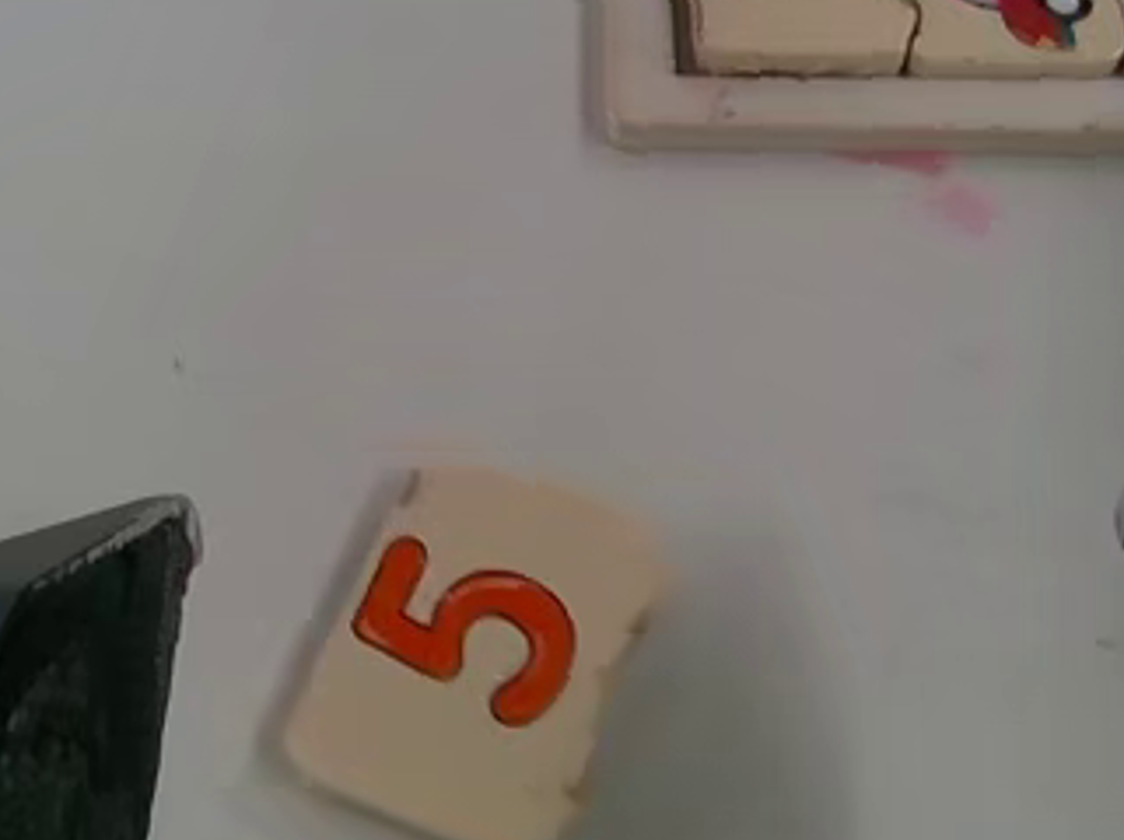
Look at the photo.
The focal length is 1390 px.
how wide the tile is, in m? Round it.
0.03
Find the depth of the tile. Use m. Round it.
0.13
